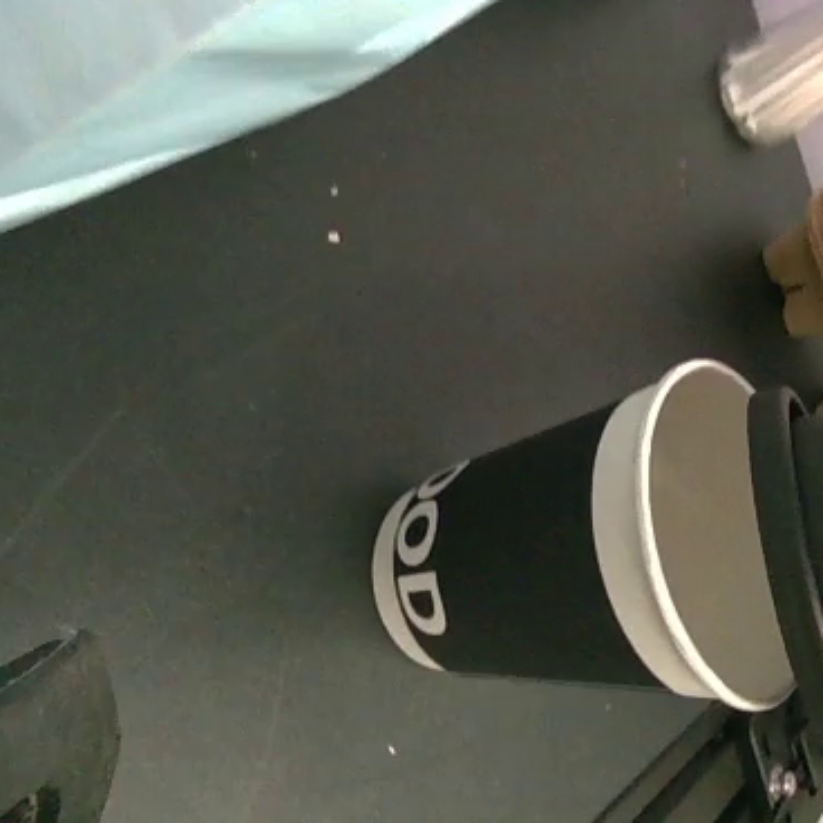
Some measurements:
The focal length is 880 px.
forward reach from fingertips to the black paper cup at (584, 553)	10 cm
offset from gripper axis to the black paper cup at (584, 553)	2 cm to the right and 5 cm down
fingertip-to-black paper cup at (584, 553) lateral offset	2 cm to the right
